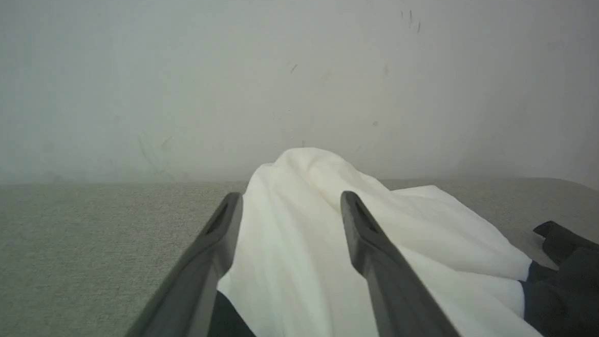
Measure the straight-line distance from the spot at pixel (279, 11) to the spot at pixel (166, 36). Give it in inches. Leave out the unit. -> 6
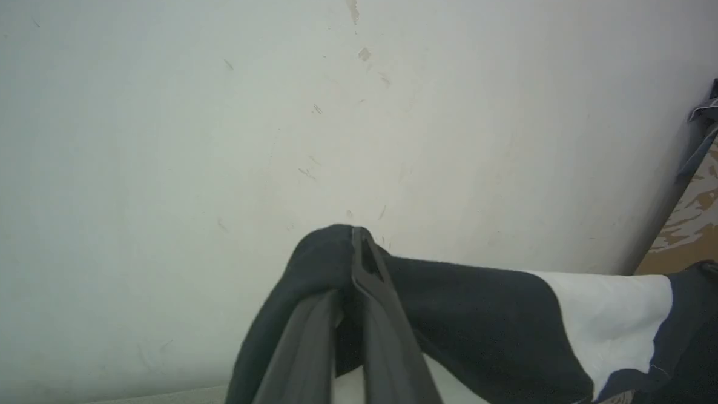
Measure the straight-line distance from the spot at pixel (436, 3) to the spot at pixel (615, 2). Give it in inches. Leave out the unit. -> 16
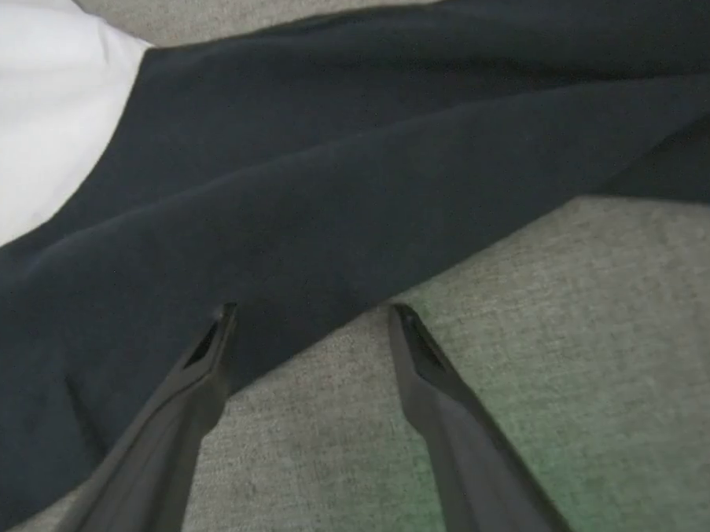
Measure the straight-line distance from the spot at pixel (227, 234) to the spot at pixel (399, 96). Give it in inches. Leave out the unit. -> 3
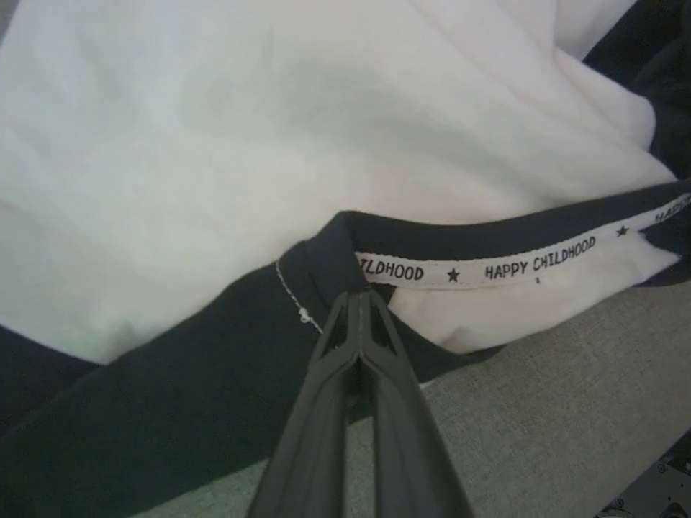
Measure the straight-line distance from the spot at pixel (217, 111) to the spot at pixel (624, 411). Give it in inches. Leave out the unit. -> 9
